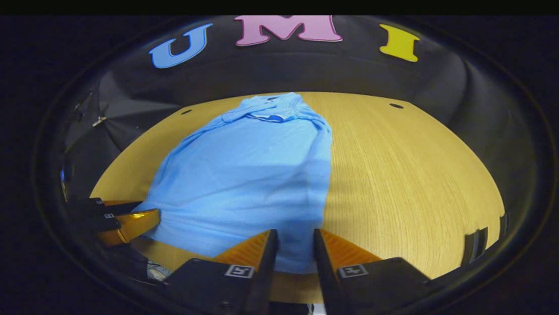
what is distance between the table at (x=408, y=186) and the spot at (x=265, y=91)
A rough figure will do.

A straight line from the table at (x=408, y=186) to the spot at (x=265, y=91) would be 27 inches long.

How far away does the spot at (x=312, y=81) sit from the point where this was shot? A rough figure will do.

The depth of the spot at (x=312, y=81) is 22 inches.

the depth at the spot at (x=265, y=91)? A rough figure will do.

The depth at the spot at (x=265, y=91) is 26 inches.

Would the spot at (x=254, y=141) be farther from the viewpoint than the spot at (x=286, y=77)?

No.

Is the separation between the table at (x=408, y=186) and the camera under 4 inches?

No.

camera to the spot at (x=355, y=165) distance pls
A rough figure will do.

Along the camera's viewing axis, the spot at (x=355, y=165) is 8 inches out.

